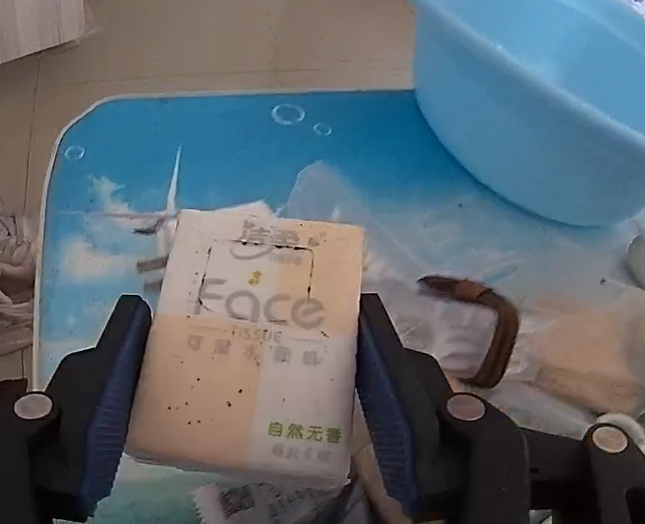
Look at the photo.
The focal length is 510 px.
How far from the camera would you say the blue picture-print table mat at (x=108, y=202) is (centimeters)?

It's 23.3 centimeters away.

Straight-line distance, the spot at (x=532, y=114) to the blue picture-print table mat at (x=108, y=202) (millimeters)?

~210 millimeters

